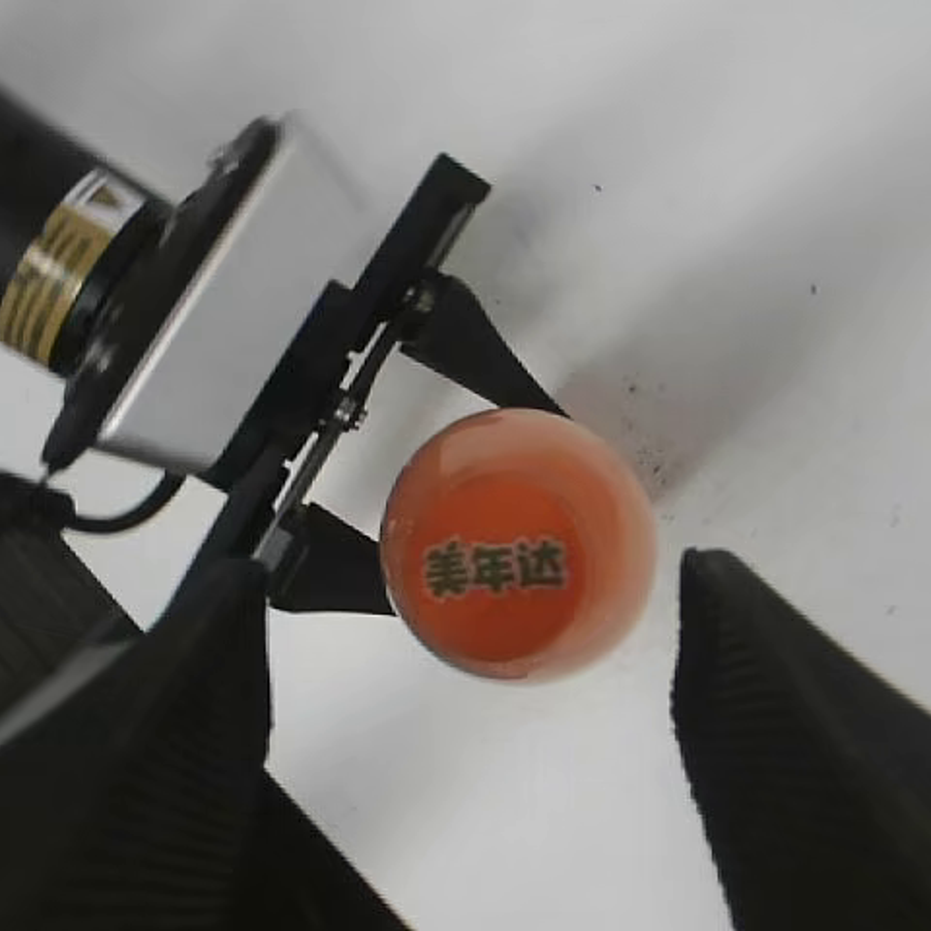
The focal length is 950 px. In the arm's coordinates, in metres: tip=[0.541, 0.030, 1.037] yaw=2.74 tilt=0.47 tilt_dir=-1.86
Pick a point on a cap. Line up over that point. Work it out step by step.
Cap: at (518, 545)
Going straight down, the gripper lands at: (483, 599)
Gap right in the picture ~ 0.006 m
Gap up in the picture ~ 0.008 m
Picture right, in the arm's axes = (cos(yaw), sin(yaw)) = (cos(2.74), sin(2.74)) = (-0.920, 0.391)
Picture up, in the arm's axes = (-sin(yaw), cos(yaw)) = (-0.391, -0.920)
Move = gap right * picture right + gap up * picture up = 0.006 * (-0.920, 0.391) + 0.008 * (-0.391, -0.920) = (-0.009, -0.005) m
Goal = tip + move = (0.541, 0.030) + (-0.009, -0.005) = (0.532, 0.025) m
Distance to move = sqrt((-0.009)**2 + (-0.005)**2) = 0.010 m
Already lined up (within 0.02 m)? 0.010 < 0.02, so yes
